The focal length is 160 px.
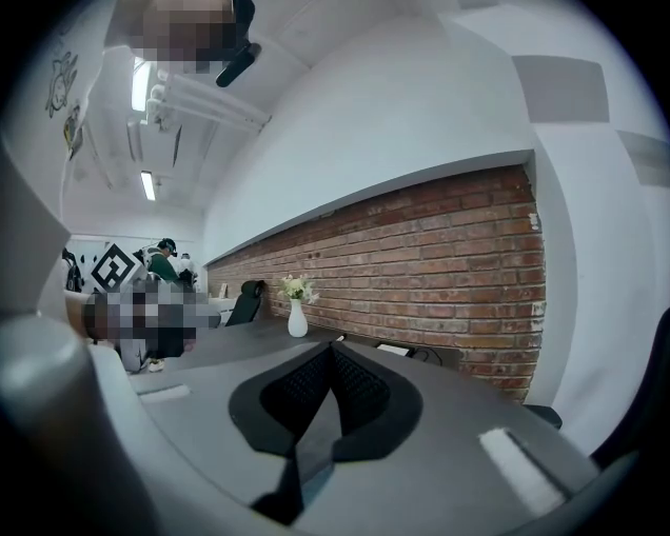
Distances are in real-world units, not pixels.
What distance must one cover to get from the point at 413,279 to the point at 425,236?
0.186m

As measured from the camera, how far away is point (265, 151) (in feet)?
4.233

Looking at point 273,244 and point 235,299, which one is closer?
point 273,244

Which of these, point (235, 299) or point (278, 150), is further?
point (235, 299)

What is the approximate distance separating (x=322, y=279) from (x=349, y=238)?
298 millimetres

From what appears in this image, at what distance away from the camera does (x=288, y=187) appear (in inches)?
38.93

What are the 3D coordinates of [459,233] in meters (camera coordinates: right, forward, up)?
(0.480, 0.513, 0.132)

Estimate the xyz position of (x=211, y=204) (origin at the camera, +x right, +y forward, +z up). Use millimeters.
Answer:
(-3137, 3246, 1598)

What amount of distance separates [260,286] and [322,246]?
2.502 feet

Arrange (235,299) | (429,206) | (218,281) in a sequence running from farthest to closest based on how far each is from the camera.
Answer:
(218,281)
(235,299)
(429,206)

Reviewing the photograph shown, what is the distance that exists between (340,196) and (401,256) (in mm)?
391

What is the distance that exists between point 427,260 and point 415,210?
22.3 cm

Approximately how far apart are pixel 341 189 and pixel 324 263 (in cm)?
43.8

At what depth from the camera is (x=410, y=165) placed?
496mm

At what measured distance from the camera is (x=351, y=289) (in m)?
0.829

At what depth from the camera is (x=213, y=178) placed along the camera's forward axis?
266.1cm

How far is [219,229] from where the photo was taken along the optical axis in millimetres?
2311

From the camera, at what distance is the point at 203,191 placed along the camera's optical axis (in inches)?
118.55

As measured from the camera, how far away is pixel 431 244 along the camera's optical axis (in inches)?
22.96

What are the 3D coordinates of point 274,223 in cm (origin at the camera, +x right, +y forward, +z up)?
(-43.9, 108.4, 32.1)

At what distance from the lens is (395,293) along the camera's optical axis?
0.679 meters

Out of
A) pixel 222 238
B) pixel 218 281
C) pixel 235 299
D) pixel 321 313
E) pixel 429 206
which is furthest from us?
pixel 218 281

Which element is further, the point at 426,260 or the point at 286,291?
the point at 286,291
